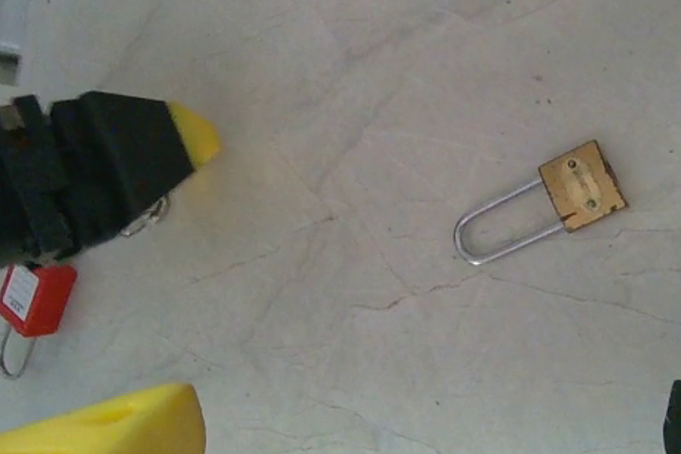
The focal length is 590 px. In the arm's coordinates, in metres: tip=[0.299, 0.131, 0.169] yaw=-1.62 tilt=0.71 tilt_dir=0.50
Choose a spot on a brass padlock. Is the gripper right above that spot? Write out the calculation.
Brass padlock: pixel (577, 180)
Going straight down, the gripper lands at: (591, 326)
Gap right in the image ≈ -0.001 m
Gap up in the image ≈ 0.057 m
Image right, in the arm's axes = (cos(yaw), sin(yaw)) = (cos(-1.62), sin(-1.62)) = (-0.049, -0.999)
Image up, in the arm's axes = (-sin(yaw), cos(yaw)) = (0.999, -0.049)
Move = gap right * image right + gap up * image up = -0.001 * (-0.049, -0.999) + 0.057 * (0.999, -0.049) = (0.057, -0.002) m
Goal = tip + move = (0.299, 0.131) + (0.057, -0.002) = (0.356, 0.129) m
Distance to move = sqrt(0.057^2 + (-0.002)^2) = 0.057 m
Lined up (within 0.02 m)? 0.057 >= 0.02, so no
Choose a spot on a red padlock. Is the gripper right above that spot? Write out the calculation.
Red padlock: pixel (34, 294)
Going straight down, the gripper lands at: (591, 326)
Gap right in the image ≈ -0.331 m
Gap up in the image ≈ 0.011 m
Image right, in the arm's axes = (cos(yaw), sin(yaw)) = (cos(-1.62), sin(-1.62)) = (-0.049, -0.999)
Image up, in the arm's axes = (-sin(yaw), cos(yaw)) = (0.999, -0.049)
Move = gap right * image right + gap up * image up = -0.331 * (-0.049, -0.999) + 0.011 * (0.999, -0.049) = (0.027, 0.330) m
Goal = tip + move = (0.299, 0.131) + (0.027, 0.330) = (0.326, 0.461) m
Distance to move = sqrt(0.027^2 + 0.330^2) = 0.331 m
Lined up (within 0.02 m)? 0.331 >= 0.02, so no
